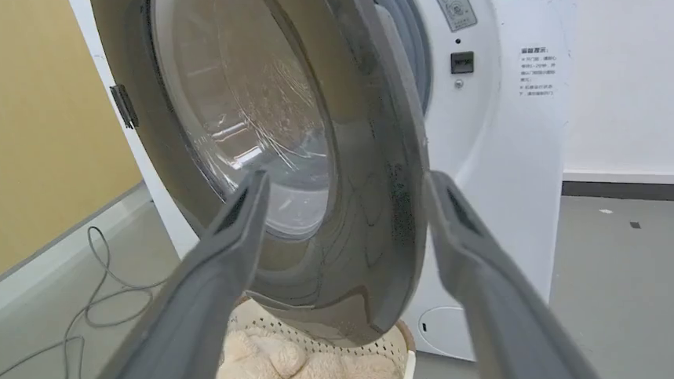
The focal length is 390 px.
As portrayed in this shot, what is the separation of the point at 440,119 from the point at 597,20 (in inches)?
22.08

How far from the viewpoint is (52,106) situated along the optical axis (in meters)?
1.01

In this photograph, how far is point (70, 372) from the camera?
762mm

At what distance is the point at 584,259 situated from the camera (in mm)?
770

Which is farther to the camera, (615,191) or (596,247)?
(615,191)

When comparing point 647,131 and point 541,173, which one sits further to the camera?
point 647,131

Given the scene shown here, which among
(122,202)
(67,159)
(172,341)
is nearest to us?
(172,341)

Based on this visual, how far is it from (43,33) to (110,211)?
53.4 centimetres

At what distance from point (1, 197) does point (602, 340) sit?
130.6cm

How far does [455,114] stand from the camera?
16.46 inches

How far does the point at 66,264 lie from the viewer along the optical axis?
108.3 centimetres

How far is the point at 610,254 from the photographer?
30.25 inches

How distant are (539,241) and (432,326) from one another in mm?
221

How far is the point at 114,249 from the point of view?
3.680 ft

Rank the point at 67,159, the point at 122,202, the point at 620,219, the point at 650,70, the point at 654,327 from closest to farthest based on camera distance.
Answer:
the point at 654,327 < the point at 650,70 < the point at 620,219 < the point at 67,159 < the point at 122,202

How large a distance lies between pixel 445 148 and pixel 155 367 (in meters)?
0.42

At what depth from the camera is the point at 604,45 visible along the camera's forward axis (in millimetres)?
742

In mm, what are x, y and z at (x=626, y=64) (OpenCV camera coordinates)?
(588, -252, 746)

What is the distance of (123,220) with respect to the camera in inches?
48.83

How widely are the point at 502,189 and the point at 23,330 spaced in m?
1.07

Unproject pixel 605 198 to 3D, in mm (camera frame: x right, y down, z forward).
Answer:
(648, 23, 917)

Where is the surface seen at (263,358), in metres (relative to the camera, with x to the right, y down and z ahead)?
(-0.102, 0.234, 0.549)

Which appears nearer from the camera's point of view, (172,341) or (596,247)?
(172,341)
